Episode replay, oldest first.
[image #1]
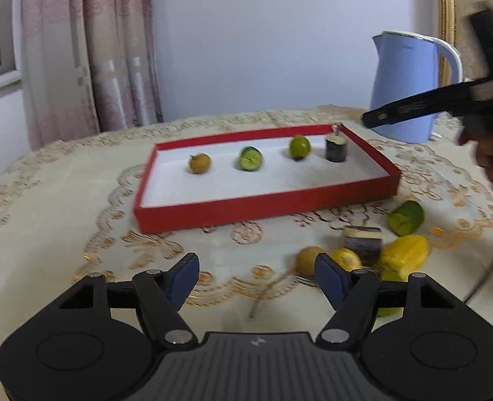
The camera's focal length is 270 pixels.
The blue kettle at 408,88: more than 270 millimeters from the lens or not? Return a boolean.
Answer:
true
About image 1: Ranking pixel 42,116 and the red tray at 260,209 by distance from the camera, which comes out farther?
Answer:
pixel 42,116
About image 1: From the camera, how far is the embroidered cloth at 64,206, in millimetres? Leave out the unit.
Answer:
325
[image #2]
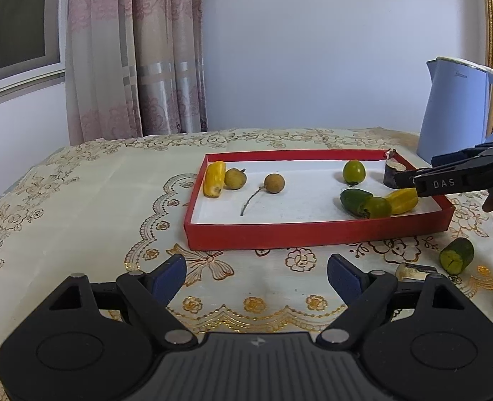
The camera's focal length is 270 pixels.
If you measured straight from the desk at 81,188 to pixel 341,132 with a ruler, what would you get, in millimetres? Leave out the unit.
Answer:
580
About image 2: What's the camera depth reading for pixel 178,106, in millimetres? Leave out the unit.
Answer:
1050
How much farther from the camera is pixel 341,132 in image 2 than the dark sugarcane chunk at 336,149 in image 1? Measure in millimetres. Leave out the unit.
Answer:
236
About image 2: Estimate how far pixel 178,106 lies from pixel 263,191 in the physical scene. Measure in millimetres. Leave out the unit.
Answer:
842
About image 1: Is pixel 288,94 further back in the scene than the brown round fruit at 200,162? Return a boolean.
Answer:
true
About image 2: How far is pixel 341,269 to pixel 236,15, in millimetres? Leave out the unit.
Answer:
1289
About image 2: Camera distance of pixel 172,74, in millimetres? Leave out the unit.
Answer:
901
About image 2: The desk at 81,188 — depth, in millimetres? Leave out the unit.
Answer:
394
